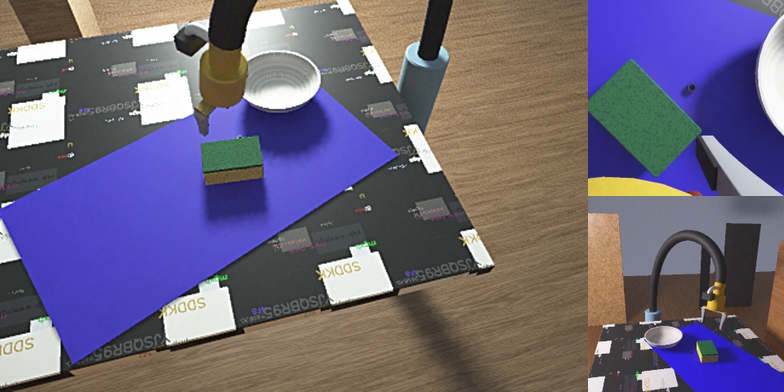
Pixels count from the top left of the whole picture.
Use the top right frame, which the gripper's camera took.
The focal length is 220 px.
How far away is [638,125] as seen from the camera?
20.4 centimetres

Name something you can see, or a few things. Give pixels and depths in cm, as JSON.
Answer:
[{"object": "nut", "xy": [695, 87], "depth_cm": 25.1}, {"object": "sponge", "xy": [642, 118], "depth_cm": 20.5}]

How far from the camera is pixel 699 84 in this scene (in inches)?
10.11

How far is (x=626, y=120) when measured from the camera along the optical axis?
20.1 centimetres

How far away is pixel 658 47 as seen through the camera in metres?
0.243

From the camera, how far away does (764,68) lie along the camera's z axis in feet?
0.865

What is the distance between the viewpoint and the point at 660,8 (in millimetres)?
241

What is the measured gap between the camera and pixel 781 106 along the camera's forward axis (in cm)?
27.6

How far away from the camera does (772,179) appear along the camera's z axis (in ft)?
0.932
